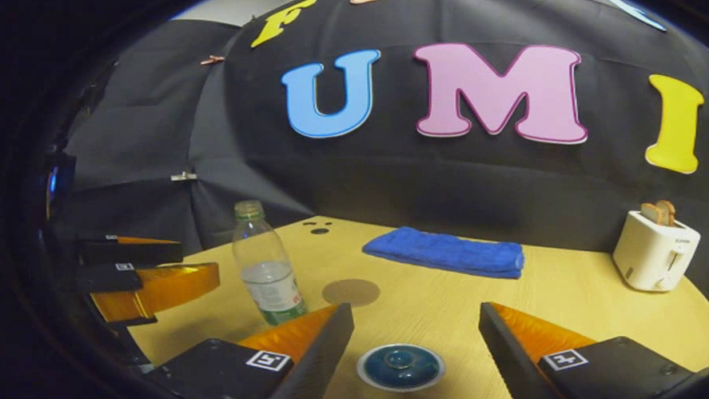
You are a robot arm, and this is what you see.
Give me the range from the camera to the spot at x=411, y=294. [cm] From the viewpoint of this photo, the spot at x=411, y=294 is 40.5 cm away.
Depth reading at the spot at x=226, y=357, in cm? The spot at x=226, y=357 is at a depth of 7.2 cm.
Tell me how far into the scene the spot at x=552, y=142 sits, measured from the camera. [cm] The distance between the lens and the spot at x=552, y=142 is 42.0 cm.
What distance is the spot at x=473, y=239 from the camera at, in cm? From the lens, the spot at x=473, y=239 is about 60.8 cm away.
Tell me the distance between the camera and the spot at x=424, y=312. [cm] The spot at x=424, y=312 is at a depth of 35.0 cm.
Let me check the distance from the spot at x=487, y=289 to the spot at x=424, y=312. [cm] The estimated distance from the spot at x=424, y=312 to the spot at x=487, y=289 is 13.3 cm.
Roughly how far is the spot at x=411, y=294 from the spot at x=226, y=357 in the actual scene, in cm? A straight line from the spot at x=411, y=294 to the spot at x=226, y=357 would be 38.4 cm long.
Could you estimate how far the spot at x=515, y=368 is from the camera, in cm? In this image, the depth of the spot at x=515, y=368 is roughly 6.4 cm.
